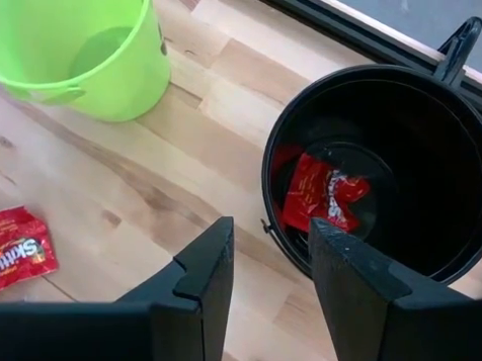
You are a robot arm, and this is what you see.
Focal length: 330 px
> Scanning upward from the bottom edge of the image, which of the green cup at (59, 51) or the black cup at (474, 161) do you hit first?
The black cup.
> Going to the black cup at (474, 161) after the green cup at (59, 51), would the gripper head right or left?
Right.
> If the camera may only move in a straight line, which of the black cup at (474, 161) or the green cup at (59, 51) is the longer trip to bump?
The green cup.
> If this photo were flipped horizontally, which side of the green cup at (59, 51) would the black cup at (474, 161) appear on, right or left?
Left.
